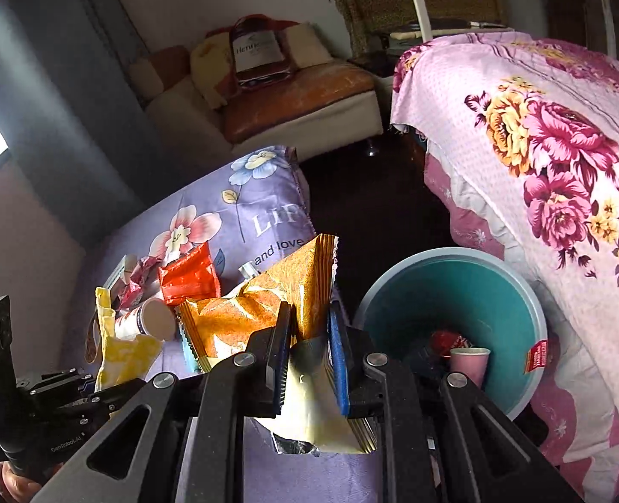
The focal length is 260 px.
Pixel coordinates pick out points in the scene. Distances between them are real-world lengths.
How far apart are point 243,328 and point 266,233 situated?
20.5 centimetres

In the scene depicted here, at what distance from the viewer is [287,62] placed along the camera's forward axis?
999mm

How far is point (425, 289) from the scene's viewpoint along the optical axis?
345mm

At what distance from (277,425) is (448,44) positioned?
28.61 inches

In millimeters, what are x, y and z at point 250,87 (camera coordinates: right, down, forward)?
(-270, -740, 1006)

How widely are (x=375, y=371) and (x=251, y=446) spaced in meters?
0.196

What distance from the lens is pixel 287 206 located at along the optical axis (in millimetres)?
362

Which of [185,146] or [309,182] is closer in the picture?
[185,146]

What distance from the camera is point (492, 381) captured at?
0.297 meters

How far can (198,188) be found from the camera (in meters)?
0.491

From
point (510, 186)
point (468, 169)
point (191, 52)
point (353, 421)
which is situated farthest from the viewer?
point (191, 52)

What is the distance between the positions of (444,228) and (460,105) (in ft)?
1.836

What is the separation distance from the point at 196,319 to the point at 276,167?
32.9 cm

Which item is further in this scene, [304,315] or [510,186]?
[510,186]

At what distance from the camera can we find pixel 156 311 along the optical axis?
0.275 m

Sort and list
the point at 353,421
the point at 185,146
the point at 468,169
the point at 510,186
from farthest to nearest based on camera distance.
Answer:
the point at 185,146 > the point at 468,169 > the point at 510,186 > the point at 353,421

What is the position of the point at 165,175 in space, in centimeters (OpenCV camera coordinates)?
(-52.5, -27.3, 82.7)

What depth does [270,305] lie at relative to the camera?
133mm

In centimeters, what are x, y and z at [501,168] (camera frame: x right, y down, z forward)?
(30.6, -13.1, 32.3)

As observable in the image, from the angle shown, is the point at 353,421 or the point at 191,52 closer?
the point at 353,421

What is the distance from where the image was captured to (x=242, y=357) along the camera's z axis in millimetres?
79

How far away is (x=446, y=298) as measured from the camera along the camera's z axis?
36.3 cm

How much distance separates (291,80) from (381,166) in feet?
1.882
